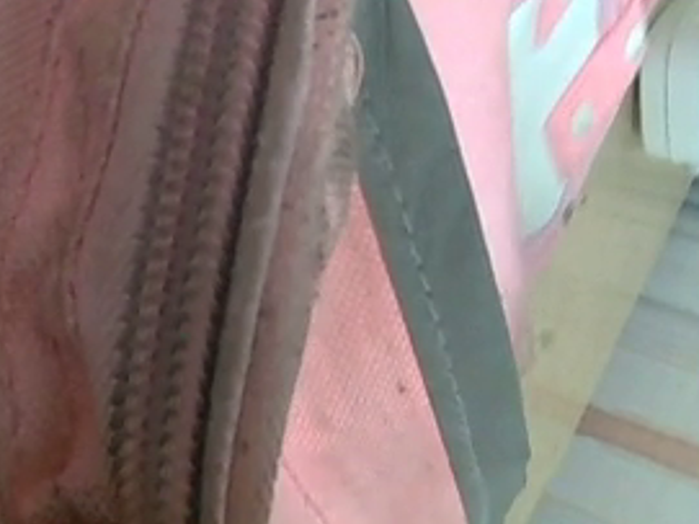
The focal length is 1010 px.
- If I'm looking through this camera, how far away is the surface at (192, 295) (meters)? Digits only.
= 0.072
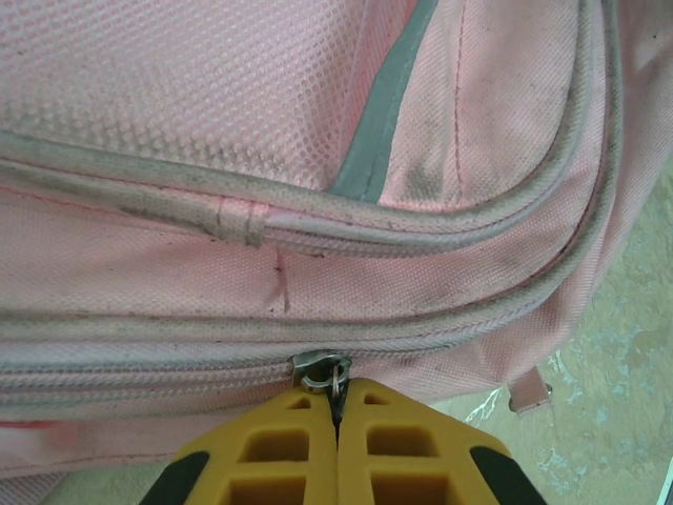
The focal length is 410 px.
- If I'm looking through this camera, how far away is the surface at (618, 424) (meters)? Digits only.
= 0.194
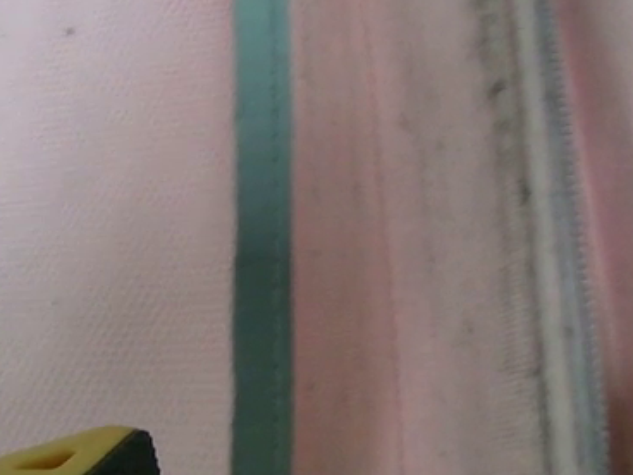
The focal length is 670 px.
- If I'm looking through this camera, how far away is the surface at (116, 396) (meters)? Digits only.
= 0.132
